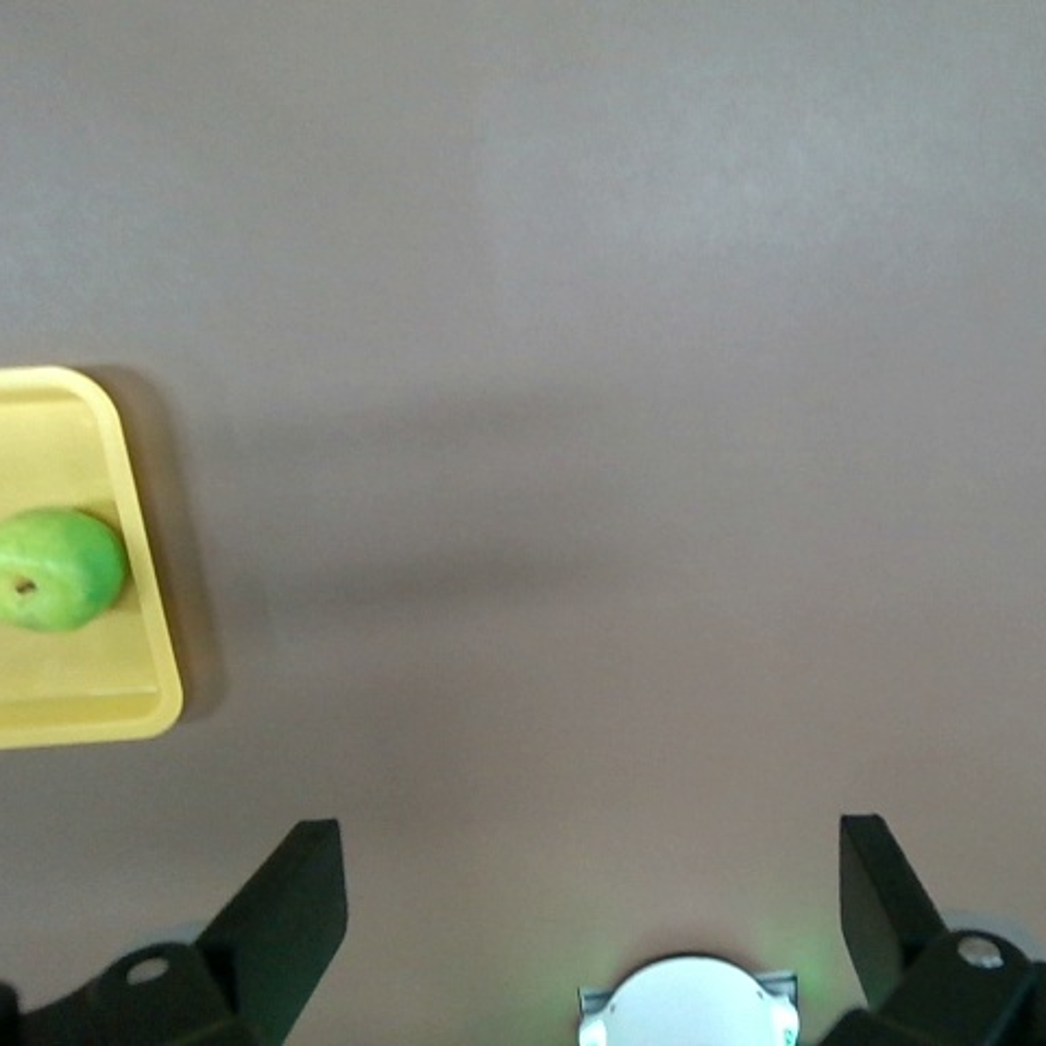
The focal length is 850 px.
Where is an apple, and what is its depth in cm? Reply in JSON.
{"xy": [49, 572], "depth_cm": 52.1}
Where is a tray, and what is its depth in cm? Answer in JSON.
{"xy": [140, 667], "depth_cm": 61.2}
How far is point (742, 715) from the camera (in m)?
0.648
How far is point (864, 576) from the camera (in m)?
0.619
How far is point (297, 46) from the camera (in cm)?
50.8
